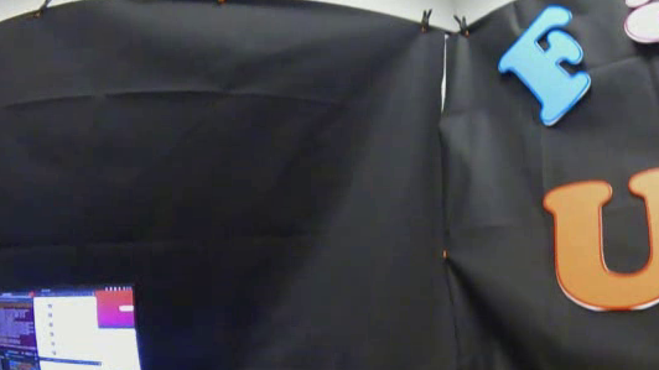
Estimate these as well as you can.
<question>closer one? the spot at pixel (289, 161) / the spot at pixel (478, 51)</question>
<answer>The spot at pixel (289, 161)</answer>
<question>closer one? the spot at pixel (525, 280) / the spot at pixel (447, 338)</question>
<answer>The spot at pixel (525, 280)</answer>
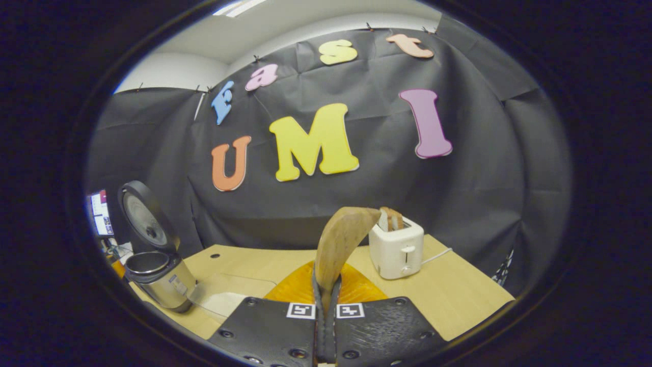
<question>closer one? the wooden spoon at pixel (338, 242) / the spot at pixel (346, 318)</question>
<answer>The spot at pixel (346, 318)</answer>
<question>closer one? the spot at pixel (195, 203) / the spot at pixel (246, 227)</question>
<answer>The spot at pixel (246, 227)</answer>
